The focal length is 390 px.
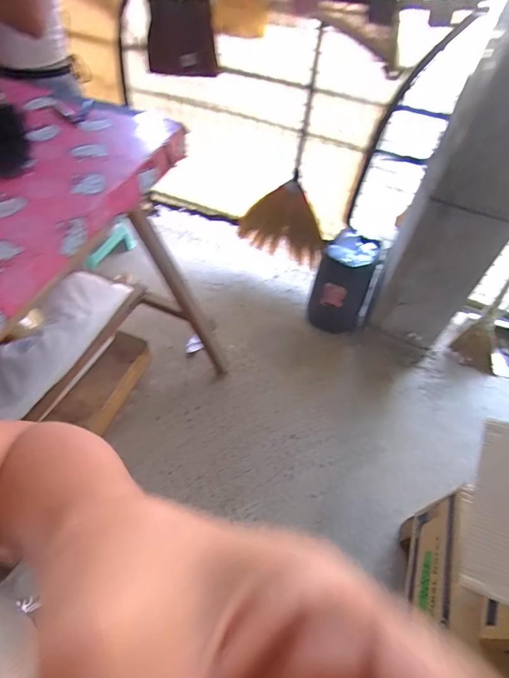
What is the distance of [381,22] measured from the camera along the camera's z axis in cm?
114.1

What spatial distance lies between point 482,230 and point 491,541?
98.3cm

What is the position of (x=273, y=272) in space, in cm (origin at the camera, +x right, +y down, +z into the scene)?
(10.3, -35.6, 206.2)

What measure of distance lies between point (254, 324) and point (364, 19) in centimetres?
112.5

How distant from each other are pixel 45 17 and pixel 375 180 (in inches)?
47.48

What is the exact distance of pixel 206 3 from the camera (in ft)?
4.139

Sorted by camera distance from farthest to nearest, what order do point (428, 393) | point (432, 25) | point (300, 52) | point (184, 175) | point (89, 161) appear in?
point (184, 175), point (428, 393), point (300, 52), point (432, 25), point (89, 161)

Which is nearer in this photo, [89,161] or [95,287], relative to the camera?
[89,161]

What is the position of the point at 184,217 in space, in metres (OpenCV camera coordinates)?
(-0.361, -0.628, 1.993)

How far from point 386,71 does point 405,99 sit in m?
0.111

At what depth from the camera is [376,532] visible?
128.2cm

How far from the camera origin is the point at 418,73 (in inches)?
47.96

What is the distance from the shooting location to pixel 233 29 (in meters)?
1.267

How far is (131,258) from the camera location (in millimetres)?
2004

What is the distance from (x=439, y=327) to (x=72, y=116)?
1.453 m

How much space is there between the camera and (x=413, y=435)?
4.906 ft

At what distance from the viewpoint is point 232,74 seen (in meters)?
1.409

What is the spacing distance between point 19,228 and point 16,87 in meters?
0.613

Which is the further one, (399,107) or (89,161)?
(399,107)

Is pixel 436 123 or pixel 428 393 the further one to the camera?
pixel 428 393

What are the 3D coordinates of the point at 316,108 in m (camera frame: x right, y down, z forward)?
(0.223, -0.826, 1.384)

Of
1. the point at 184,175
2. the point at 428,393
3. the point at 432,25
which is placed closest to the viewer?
the point at 432,25

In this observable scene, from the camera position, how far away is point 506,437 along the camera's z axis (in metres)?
0.721
